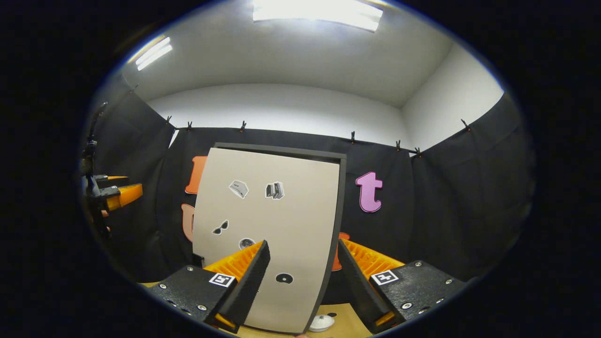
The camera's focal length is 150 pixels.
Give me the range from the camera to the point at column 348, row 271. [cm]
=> 9.3 cm
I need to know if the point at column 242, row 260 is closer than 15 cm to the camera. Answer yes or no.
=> yes
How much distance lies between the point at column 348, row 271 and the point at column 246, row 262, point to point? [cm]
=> 8.3 cm
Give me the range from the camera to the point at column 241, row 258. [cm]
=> 9.9 cm
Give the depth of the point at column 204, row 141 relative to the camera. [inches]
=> 28.8 in
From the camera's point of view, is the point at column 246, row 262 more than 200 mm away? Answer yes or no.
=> no
